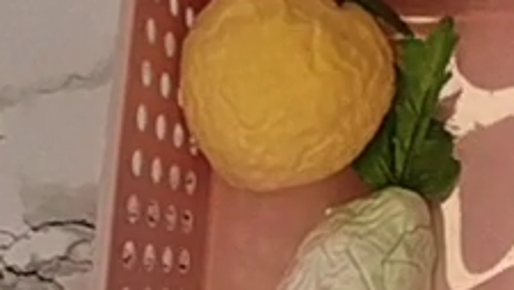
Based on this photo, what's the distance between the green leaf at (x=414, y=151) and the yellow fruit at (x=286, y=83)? Roughly 5.8 cm.
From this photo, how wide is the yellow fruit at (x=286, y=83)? Roughly 7.0 cm.
